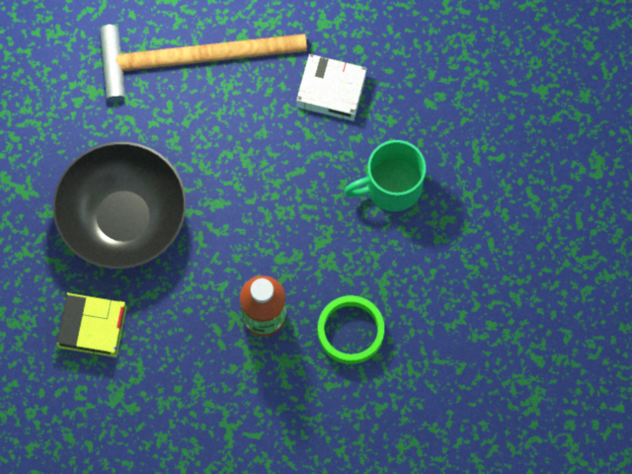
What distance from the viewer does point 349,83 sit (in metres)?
2.82

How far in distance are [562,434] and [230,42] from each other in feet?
2.42

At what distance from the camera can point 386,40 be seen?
2873 mm

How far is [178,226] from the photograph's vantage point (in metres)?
2.74

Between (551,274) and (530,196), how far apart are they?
0.391 feet

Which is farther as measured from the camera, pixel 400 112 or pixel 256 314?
pixel 400 112

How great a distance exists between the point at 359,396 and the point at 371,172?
32.9 centimetres

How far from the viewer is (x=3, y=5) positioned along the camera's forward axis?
9.464 feet

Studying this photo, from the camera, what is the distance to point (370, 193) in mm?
2780

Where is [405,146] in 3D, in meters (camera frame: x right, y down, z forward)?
(0.126, -0.128, 2.757)

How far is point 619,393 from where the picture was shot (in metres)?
2.72

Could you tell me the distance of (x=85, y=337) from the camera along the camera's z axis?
2.71m

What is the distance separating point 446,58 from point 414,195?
237 mm

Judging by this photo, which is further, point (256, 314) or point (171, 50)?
point (171, 50)

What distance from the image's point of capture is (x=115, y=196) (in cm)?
279.7

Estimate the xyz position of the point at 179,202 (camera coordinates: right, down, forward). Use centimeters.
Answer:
(-19.3, -4.8, 275.8)
